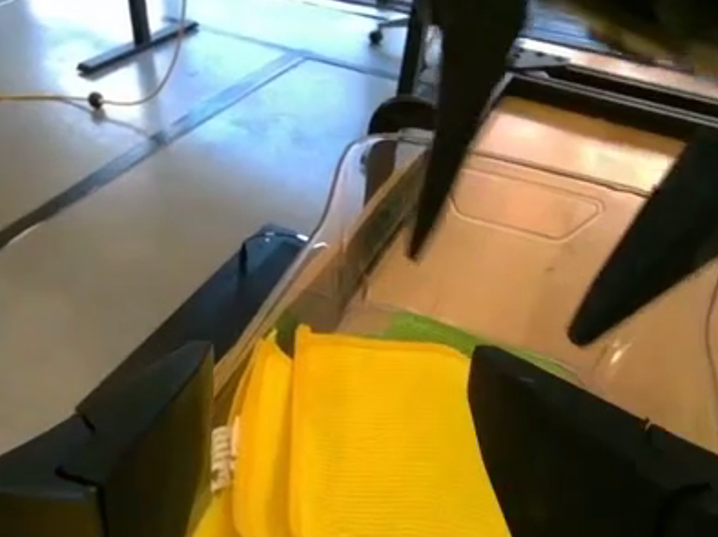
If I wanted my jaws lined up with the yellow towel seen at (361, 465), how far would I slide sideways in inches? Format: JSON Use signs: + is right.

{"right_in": 0.6}

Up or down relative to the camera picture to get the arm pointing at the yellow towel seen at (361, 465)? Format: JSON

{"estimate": "down"}

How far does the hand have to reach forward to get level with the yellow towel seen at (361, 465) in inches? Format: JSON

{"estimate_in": 3.1}

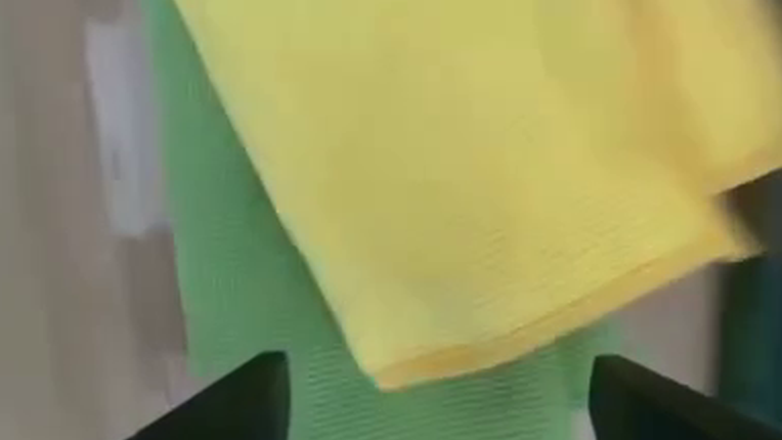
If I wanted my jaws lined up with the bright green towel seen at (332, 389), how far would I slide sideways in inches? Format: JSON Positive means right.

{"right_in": -0.8}

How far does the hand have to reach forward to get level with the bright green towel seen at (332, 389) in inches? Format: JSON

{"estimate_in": 2.1}

